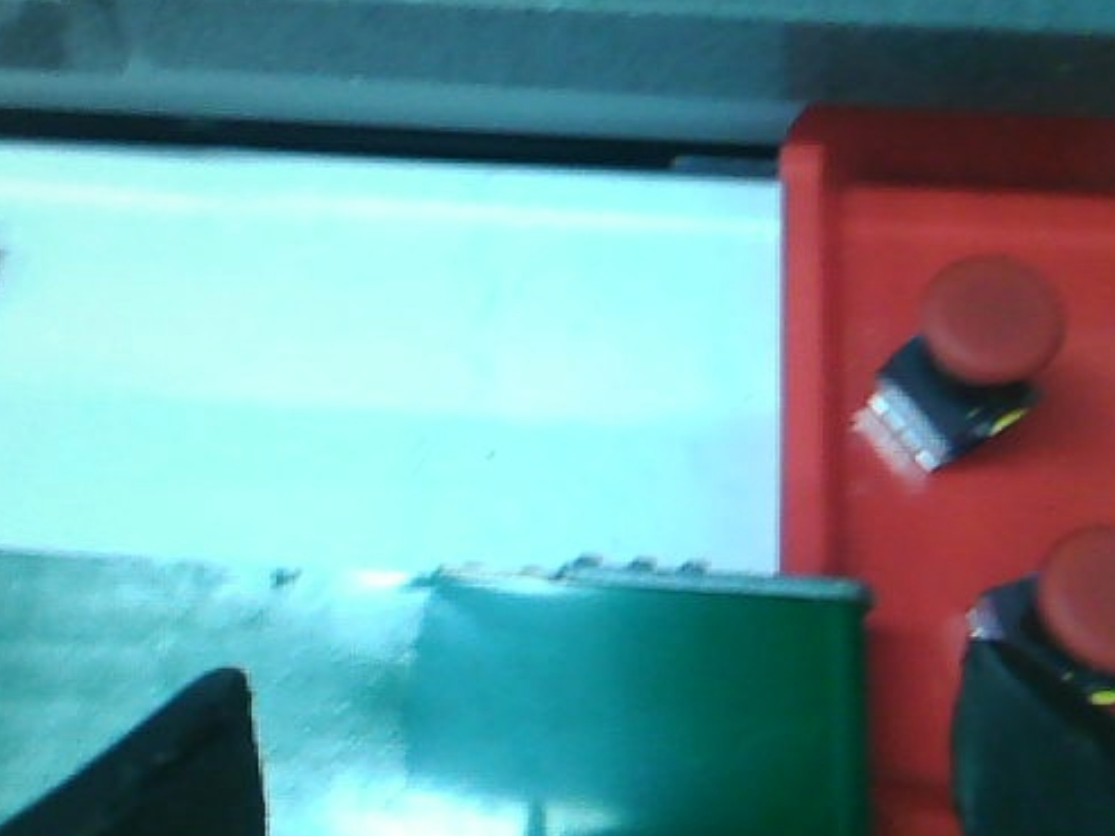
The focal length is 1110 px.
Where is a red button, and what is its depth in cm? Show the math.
Pixel: (993, 320)
Opposite edges: (921, 320), (1064, 320)
Apparent size = 1064 - 921 = 143 px
Actual size ≈ 3.7 cm
Depth = focal length × actual size / apparent size = 1110 × 3.7 / 143 = 28.7 cm
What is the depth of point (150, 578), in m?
0.288
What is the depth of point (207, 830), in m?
0.100
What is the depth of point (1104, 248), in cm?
39.2
